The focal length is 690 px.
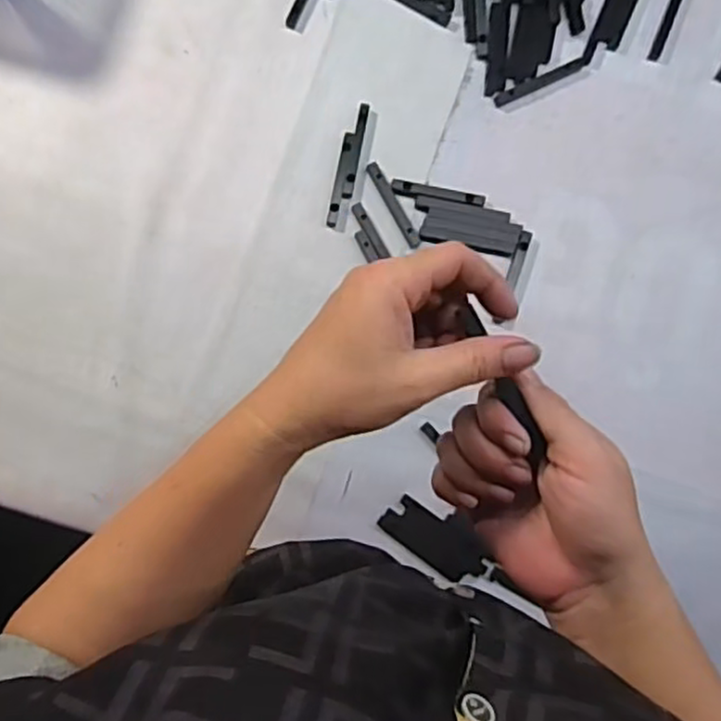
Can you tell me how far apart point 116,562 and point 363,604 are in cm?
12.3

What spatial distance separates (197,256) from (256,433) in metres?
0.287

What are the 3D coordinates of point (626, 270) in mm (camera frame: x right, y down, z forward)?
(209, -72, 584)

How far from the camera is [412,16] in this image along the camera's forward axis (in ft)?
1.940

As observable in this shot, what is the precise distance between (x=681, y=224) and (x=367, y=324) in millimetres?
395

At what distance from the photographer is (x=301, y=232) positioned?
0.561 metres

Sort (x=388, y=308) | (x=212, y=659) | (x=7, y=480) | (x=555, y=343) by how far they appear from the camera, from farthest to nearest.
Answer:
(x=555, y=343)
(x=7, y=480)
(x=388, y=308)
(x=212, y=659)

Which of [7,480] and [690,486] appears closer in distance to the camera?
[7,480]

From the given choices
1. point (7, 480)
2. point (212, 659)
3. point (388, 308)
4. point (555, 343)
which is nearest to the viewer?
point (212, 659)

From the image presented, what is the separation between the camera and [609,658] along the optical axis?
324 millimetres

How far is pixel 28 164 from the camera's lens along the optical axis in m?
0.549

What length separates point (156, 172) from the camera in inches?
21.92

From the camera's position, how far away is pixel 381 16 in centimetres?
58.8

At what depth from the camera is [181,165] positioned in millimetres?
559

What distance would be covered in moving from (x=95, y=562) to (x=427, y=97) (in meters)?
0.448

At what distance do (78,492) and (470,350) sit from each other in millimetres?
349

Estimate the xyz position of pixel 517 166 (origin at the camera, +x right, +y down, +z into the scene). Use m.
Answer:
(0.124, -0.157, 0.585)

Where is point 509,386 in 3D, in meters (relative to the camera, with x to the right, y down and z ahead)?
(0.068, 0.013, 0.333)

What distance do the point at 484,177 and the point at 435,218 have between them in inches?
2.16

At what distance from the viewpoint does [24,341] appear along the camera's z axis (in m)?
0.528

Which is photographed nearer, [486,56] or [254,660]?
[254,660]

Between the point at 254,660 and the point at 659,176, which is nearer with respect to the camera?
the point at 254,660

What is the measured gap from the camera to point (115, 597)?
1.024 feet
